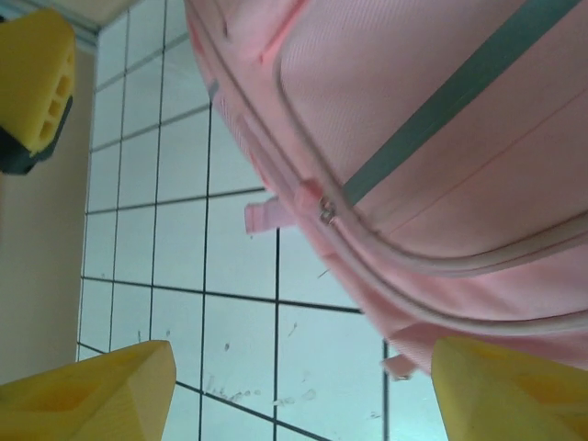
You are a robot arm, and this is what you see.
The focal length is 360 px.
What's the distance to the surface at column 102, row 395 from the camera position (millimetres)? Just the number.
65
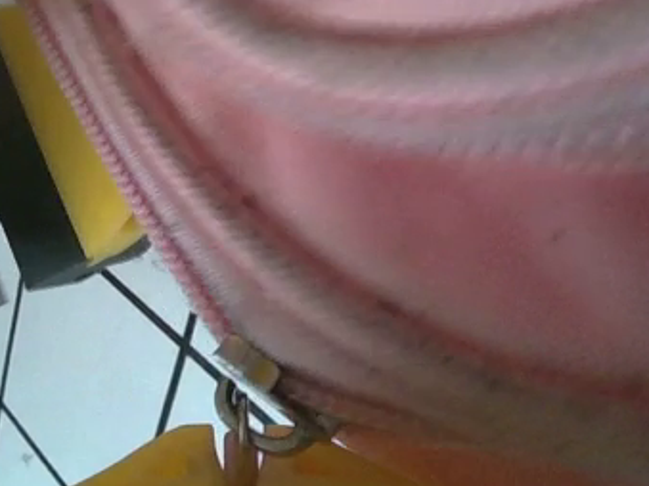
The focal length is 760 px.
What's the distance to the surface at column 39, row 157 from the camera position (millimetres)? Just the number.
147
